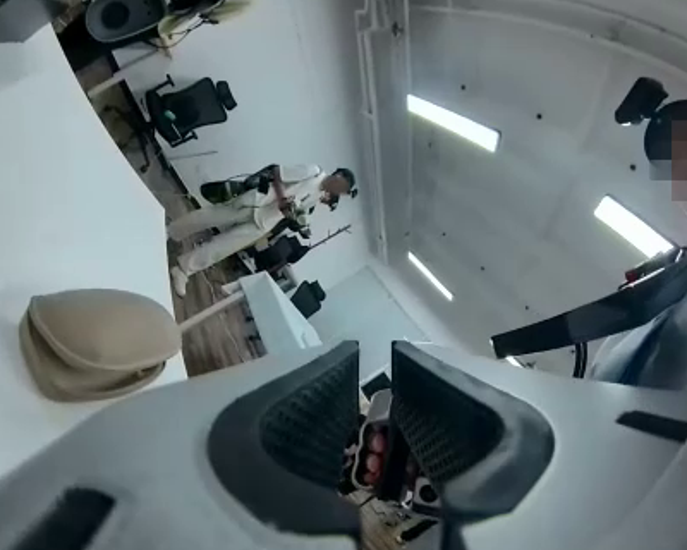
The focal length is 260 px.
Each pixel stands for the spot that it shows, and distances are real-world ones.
Measure the point at (529, 114) to the point at (346, 146), straight line. No need to be exact. Reply in plain English. -> They're about 8 ft apart.
Say how far the point at (481, 246) is from the point at (596, 286). No need to be exact. Reply in plain English. -> Looks like 6 ft.
Can you tell how far the point at (346, 146) is from the camera? No need to be exact. Reply in plain English. -> The camera is 12 ft from the point at (346, 146).
What is the Euclidean distance between the point at (440, 76) and the point at (318, 253)? No need to be exact. Reply in plain English. -> Around 12 ft.
